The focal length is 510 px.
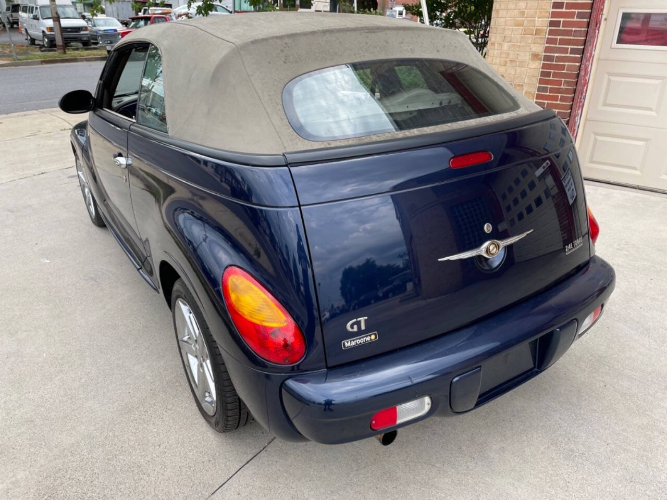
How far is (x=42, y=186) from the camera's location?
5.88m

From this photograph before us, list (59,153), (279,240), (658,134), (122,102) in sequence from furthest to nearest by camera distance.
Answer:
(59,153) > (658,134) > (122,102) > (279,240)

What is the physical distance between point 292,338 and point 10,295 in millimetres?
2889

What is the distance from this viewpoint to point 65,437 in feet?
7.73

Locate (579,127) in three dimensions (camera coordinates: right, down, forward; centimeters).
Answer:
(270, -135, 560)

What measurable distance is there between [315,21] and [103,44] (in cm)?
2640

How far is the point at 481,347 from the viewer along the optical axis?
6.01ft

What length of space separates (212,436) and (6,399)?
115cm

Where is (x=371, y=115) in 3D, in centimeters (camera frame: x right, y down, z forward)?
(15, -53, 202)

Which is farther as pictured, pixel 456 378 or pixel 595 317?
pixel 595 317

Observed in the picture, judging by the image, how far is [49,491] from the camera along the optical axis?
6.82 ft

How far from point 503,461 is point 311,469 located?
2.70ft

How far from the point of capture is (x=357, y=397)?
1.65 metres

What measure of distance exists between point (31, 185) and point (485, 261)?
575cm

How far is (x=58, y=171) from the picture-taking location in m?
6.45

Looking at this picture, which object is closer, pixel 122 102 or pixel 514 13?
pixel 122 102

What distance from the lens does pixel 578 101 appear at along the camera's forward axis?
213 inches

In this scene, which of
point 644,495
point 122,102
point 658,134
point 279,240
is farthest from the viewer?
point 658,134

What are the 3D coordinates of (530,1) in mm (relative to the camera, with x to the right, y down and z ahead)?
(2096, -2638, 5426)

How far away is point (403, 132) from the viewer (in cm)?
197

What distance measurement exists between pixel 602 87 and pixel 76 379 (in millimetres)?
5607

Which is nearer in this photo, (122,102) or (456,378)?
(456,378)

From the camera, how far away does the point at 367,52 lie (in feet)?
7.25
